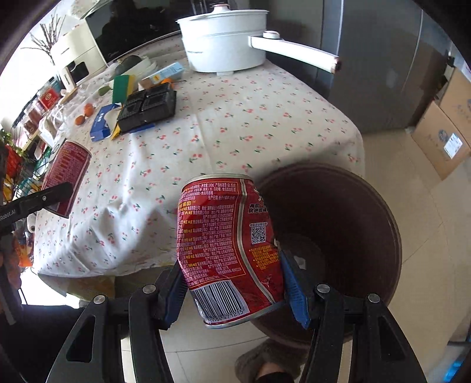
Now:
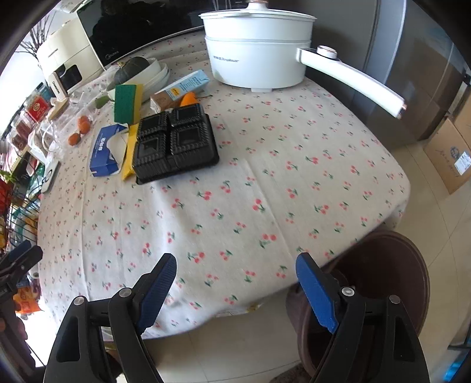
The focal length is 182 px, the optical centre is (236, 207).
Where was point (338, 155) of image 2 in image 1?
[274, 107]
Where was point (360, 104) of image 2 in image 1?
[322, 81]
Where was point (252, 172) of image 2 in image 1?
[197, 121]
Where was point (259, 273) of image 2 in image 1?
[184, 178]
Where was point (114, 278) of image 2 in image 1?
[91, 203]
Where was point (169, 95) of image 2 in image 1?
[152, 80]
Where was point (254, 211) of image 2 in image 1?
[191, 142]
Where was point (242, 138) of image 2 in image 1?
[197, 103]
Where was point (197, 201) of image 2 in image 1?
[155, 141]
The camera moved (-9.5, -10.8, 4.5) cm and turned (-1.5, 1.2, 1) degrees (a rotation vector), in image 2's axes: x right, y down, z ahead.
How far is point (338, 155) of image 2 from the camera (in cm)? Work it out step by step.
Match in image 1: (274, 107)
Lens distortion: too large to triangulate
Estimated depth ≈ 23.2 cm
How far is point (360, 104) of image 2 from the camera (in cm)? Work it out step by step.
Match in image 1: (322, 81)
Lens distortion: too large to triangulate
Estimated depth ≈ 34.2 cm
